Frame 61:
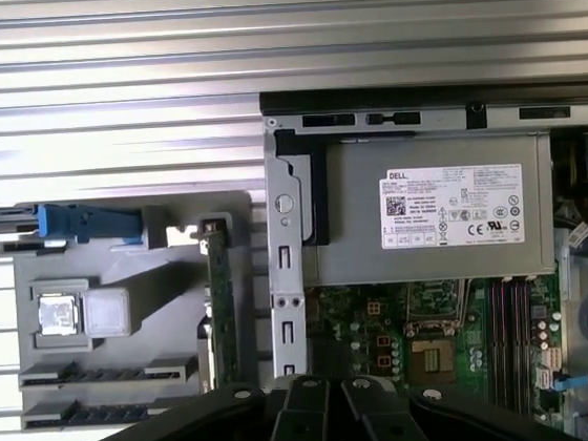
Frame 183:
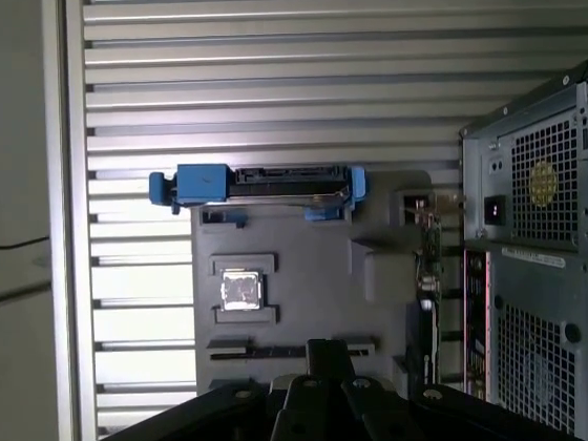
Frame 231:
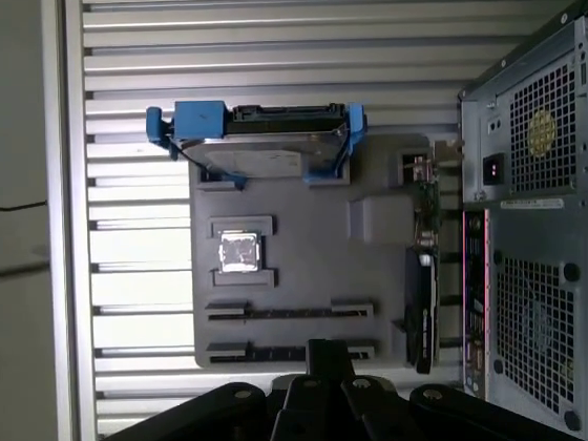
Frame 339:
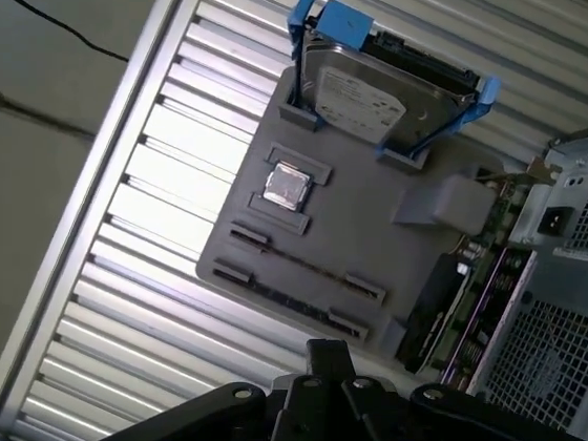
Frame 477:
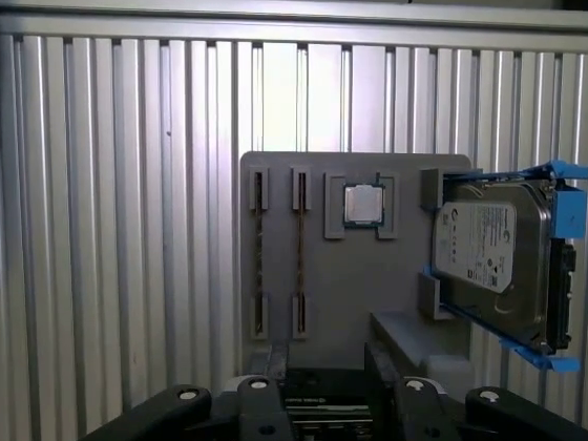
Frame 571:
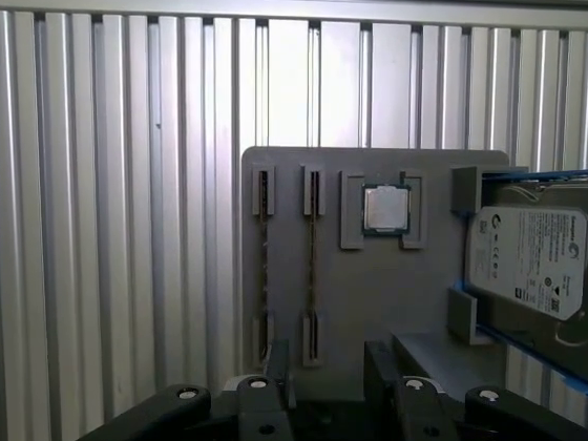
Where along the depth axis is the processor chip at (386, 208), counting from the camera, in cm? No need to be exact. 30
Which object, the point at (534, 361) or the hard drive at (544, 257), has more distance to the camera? point at (534, 361)
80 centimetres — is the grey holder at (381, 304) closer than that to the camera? yes
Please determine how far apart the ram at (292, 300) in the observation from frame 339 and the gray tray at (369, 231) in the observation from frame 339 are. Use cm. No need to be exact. 9
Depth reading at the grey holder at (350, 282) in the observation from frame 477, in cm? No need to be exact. 37
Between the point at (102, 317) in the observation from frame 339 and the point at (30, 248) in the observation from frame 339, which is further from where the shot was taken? point at (30, 248) in the observation from frame 339
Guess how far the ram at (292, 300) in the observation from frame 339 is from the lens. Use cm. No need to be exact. 37
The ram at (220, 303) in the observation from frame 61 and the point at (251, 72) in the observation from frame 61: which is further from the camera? point at (251, 72) in the observation from frame 61
